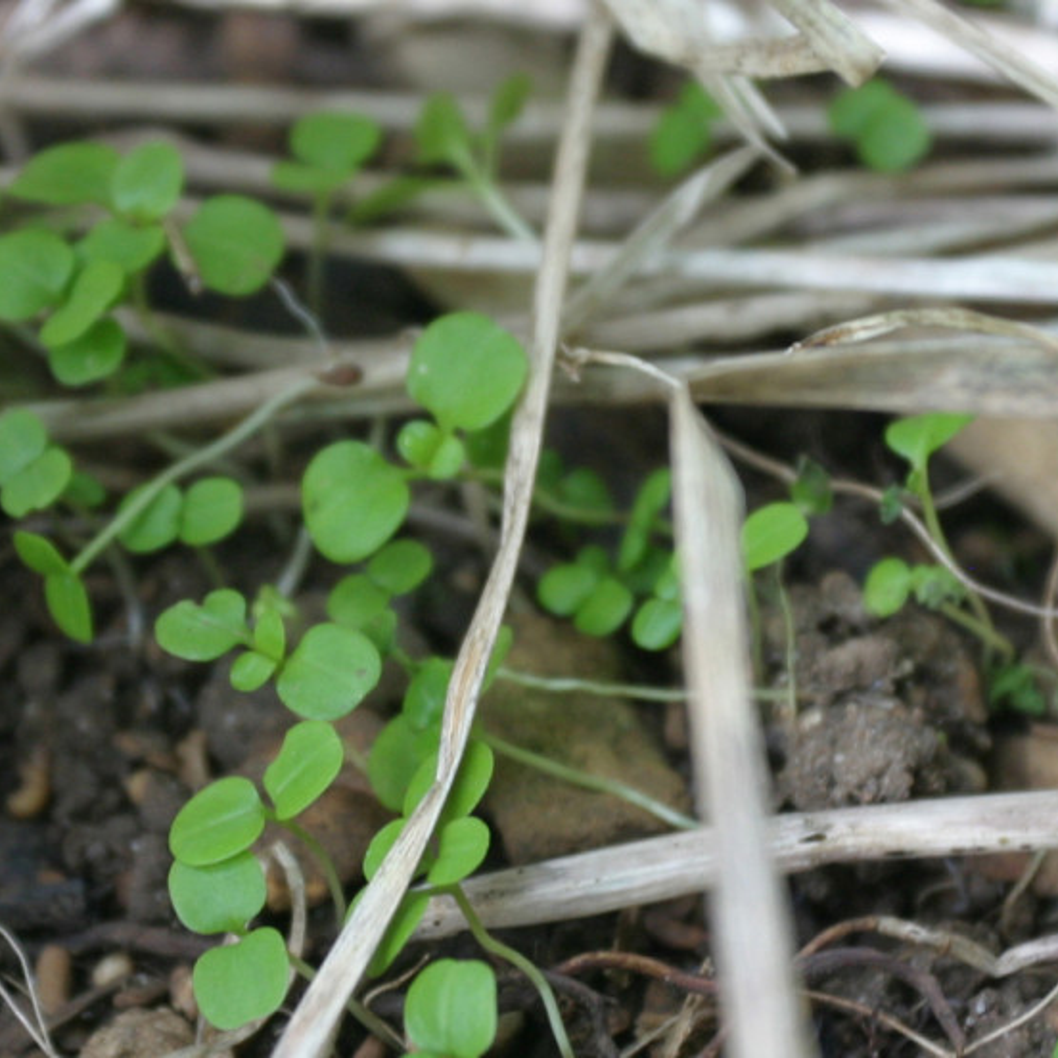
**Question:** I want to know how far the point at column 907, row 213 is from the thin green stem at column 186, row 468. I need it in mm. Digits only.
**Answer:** 65

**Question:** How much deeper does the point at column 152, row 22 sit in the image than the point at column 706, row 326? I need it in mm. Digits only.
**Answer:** 42

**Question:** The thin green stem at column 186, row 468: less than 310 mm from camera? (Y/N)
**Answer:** Y

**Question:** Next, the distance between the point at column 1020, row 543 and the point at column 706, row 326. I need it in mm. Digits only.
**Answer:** 28

